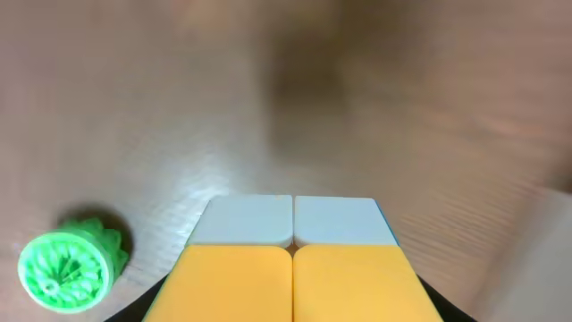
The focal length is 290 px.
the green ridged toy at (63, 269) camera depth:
17.3 cm.
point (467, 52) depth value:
19.6 cm.
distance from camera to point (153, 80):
18.3 cm.
